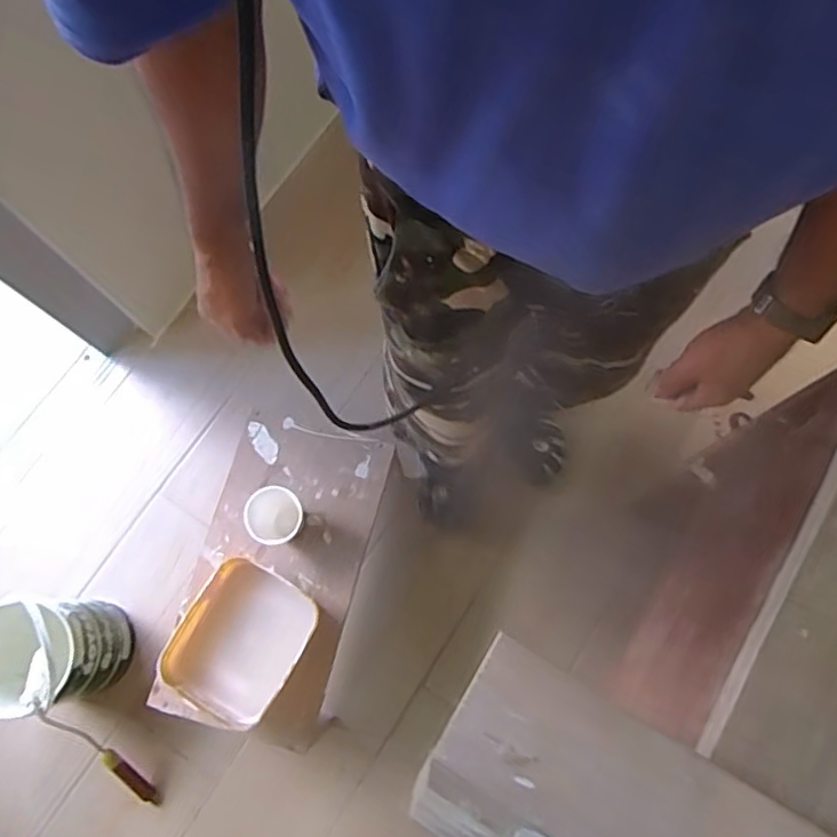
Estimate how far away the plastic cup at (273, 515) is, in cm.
93.4
